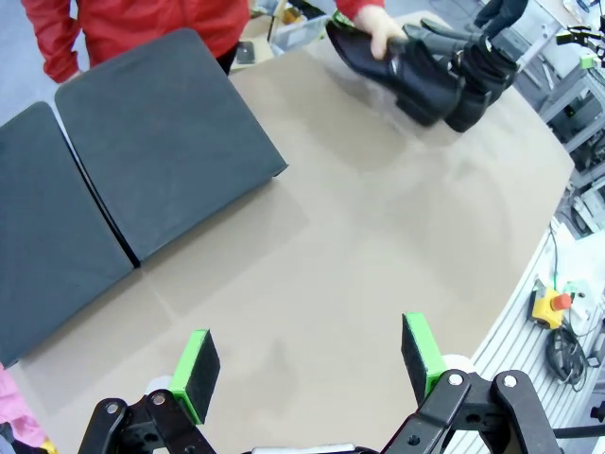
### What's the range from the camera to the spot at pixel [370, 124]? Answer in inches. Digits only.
22.2

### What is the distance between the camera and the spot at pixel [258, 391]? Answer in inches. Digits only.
15.0

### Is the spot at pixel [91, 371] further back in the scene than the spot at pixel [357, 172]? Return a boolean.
false

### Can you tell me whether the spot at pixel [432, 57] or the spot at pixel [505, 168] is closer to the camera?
spot at pixel [432, 57]

